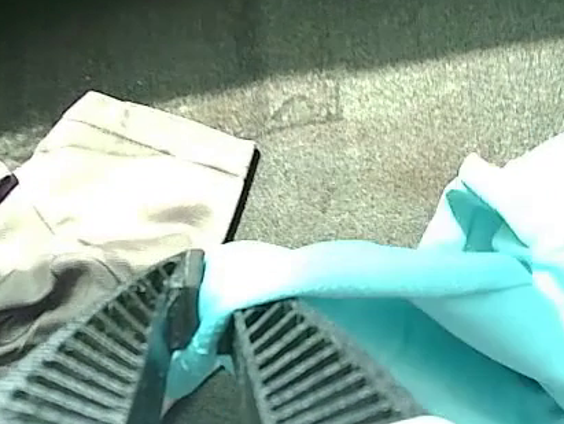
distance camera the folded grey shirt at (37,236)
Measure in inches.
12.1 in

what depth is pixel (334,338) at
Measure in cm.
10.2 cm

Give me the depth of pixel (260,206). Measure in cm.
30.2 cm

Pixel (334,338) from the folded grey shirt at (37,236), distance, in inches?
9.6 in

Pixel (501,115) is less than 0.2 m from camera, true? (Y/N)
N

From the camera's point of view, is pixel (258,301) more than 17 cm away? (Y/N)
N

